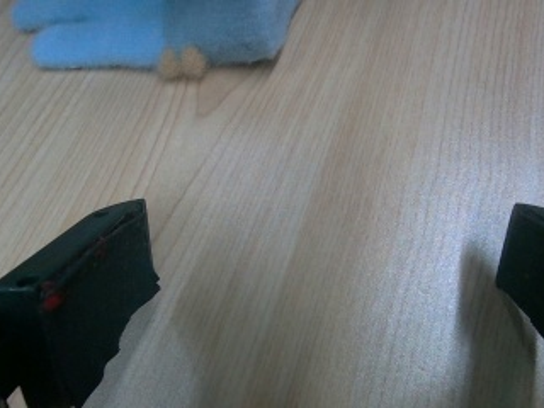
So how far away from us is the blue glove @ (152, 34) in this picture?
141 mm
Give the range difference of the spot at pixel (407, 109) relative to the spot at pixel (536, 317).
48 mm
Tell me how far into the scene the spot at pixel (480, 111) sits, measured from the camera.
119 mm
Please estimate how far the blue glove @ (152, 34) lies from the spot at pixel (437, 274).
130 mm
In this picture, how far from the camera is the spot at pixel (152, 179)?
126 mm
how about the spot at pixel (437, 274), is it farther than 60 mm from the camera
yes
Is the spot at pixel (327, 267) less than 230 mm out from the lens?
yes
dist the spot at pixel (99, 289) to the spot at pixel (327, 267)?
59 mm
